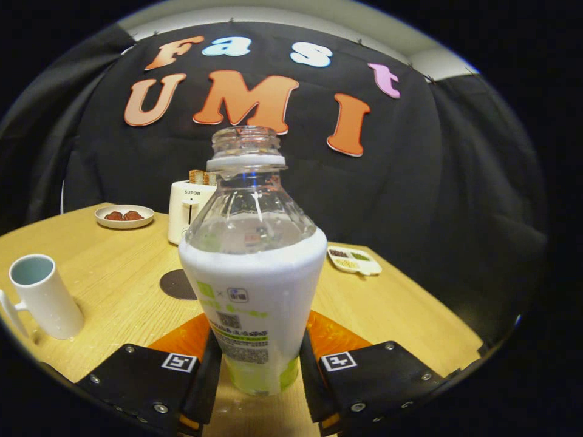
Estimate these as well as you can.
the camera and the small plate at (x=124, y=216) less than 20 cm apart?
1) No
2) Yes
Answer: 1)
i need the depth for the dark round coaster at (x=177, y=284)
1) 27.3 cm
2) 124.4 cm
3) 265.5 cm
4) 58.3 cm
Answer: 1)
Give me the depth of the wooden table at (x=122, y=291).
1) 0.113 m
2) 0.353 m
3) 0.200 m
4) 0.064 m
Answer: 3)
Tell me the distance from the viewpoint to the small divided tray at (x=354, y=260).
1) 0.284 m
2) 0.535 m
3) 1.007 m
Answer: 2)
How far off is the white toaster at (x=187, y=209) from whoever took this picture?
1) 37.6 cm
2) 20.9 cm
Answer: 1)
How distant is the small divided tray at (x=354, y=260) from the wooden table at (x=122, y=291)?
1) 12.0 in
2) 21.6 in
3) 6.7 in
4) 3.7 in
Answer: 2)
